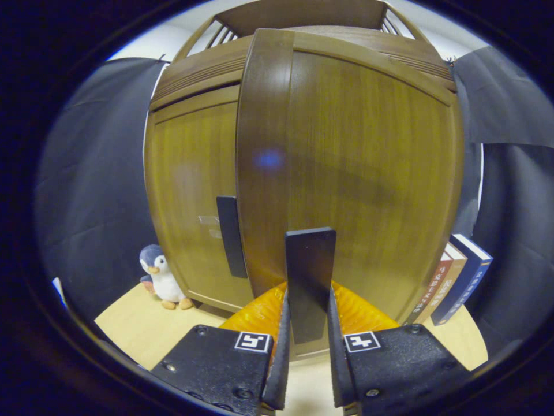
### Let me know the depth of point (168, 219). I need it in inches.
About 13.0 in.

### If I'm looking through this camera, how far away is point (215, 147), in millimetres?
About 256 mm.

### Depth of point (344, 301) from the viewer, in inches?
About 3.9 in.

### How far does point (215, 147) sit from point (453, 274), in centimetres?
About 52.5 cm.

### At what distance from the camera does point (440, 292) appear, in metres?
About 0.243 m.

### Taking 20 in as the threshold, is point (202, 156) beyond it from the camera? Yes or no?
No.

